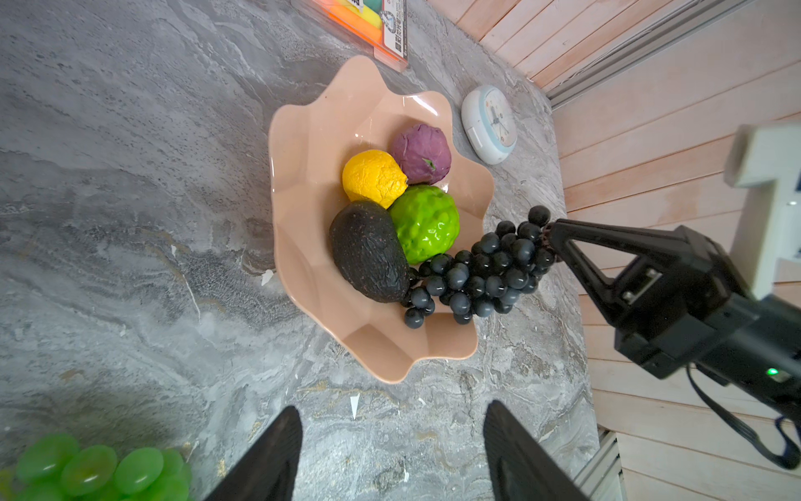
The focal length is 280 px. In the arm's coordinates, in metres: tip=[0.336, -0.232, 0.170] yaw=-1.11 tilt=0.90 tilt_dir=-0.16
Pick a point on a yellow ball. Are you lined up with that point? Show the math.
Yellow ball: at (374, 178)
Where the gripper would land, going straight down: (268, 369)
Gap right in the picture: about 0.059 m
Gap up in the picture: about 0.145 m
Picture right, in the arm's axes = (cos(yaw), sin(yaw)) = (cos(-1.11), sin(-1.11)) = (0.445, -0.896)
Picture up, in the arm's axes = (-sin(yaw), cos(yaw)) = (0.896, 0.445)
Move = gap right * picture right + gap up * picture up = 0.059 * (0.445, -0.896) + 0.145 * (0.896, 0.445) = (0.156, 0.012) m
Goal = tip + move = (0.336, -0.232) + (0.156, 0.012) = (0.492, -0.220) m
Distance to move = sqrt(0.156^2 + 0.012^2) = 0.156 m
Lined up (within 0.02 m)? 0.156 >= 0.02, so no
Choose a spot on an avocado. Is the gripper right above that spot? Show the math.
Avocado: at (371, 263)
Where the gripper would land, going straight down: (268, 369)
Gap right in the picture: about 0.055 m
Gap up in the picture: about 0.074 m
Picture right, in the arm's axes = (cos(yaw), sin(yaw)) = (cos(-1.11), sin(-1.11)) = (0.445, -0.896)
Picture up, in the arm's axes = (-sin(yaw), cos(yaw)) = (0.896, 0.445)
Move = gap right * picture right + gap up * picture up = 0.055 * (0.445, -0.896) + 0.074 * (0.896, 0.445) = (0.091, -0.016) m
Goal = tip + move = (0.336, -0.232) + (0.091, -0.016) = (0.427, -0.248) m
Distance to move = sqrt(0.091^2 + (-0.016)^2) = 0.092 m
Lined up (within 0.02 m)? 0.092 >= 0.02, so no
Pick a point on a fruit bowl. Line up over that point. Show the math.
Fruit bowl: at (354, 119)
Where the gripper would land, going straight down: (268, 369)
Gap right in the picture: about 0.044 m
Gap up in the picture: about 0.200 m
Picture right, in the arm's axes = (cos(yaw), sin(yaw)) = (cos(-1.11), sin(-1.11)) = (0.445, -0.896)
Picture up, in the arm's axes = (-sin(yaw), cos(yaw)) = (0.896, 0.445)
Move = gap right * picture right + gap up * picture up = 0.044 * (0.445, -0.896) + 0.200 * (0.896, 0.445) = (0.199, 0.050) m
Goal = tip + move = (0.336, -0.232) + (0.199, 0.050) = (0.535, -0.182) m
Distance to move = sqrt(0.199^2 + 0.050^2) = 0.205 m
Already lined up (within 0.02 m)? 0.205 >= 0.02, so no
